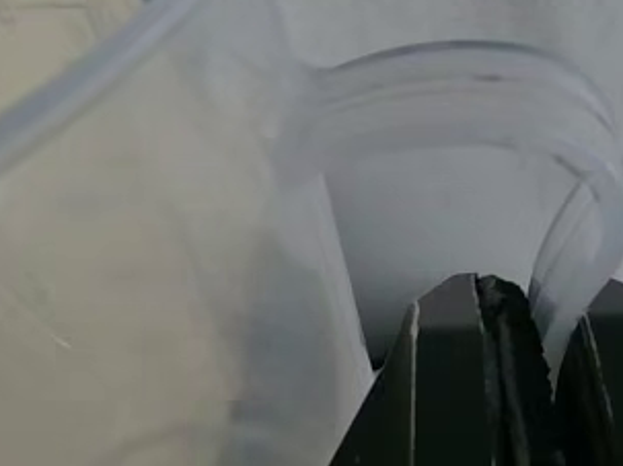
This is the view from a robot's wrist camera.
I want to know how far pixel (x=519, y=362) is from the camera. [inches] Number only.
2.7

Find the distance between pixel (x=582, y=313) and the camera. [inches] Number only.
2.8

Depth of pixel (x=517, y=417) from the viewer? [inches] Number only.
2.5

how far apart pixel (x=572, y=337) and pixel (x=517, y=417)
[inches] Number only.
0.4

In this picture, how far from the camera is pixel (x=475, y=415)? [inches] Number only.
2.5

